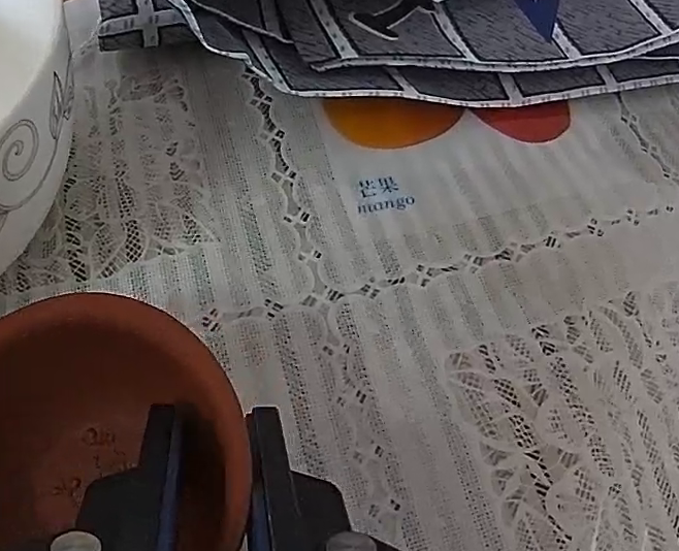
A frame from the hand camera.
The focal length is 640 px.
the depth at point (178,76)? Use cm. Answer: The depth is 19.4 cm.
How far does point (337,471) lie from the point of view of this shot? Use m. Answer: It's 0.134 m away.
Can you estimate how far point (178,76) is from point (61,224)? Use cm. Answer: My estimate is 6.4 cm.
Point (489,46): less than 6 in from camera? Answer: No
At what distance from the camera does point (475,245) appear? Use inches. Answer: It's 6.6 in away.
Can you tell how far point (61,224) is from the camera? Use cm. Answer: About 16.3 cm from the camera.
